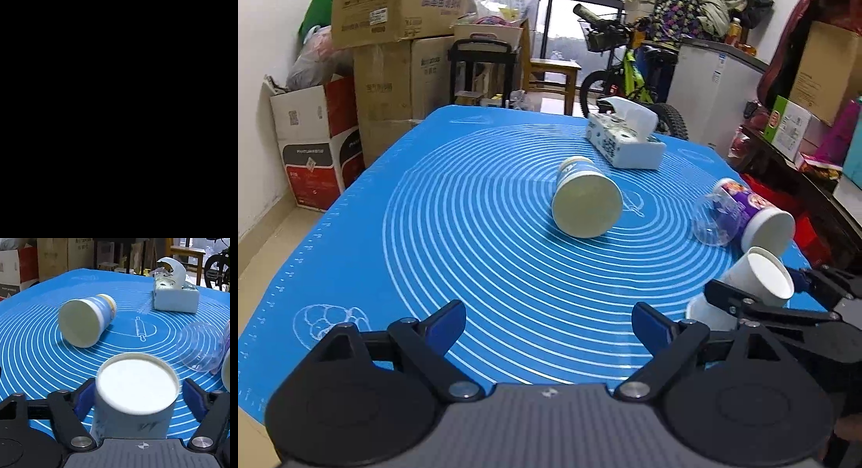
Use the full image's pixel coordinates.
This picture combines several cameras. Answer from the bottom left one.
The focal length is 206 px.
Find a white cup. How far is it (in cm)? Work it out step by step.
Position in the image: (136, 384)
Edges: (94, 394), (175, 402)
Apparent size = √((175 - 94)² + (402 - 394)²) = 81 px
Physical size ≈ 4.3 cm
Distance = focal length × physical size / apparent size = 206 × 4.3 / 81 = 10.9 cm
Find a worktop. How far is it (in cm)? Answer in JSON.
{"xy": [28, 334], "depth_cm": 29.3}
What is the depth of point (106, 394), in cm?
10.3
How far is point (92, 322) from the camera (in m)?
0.26
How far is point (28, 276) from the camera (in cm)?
93.0
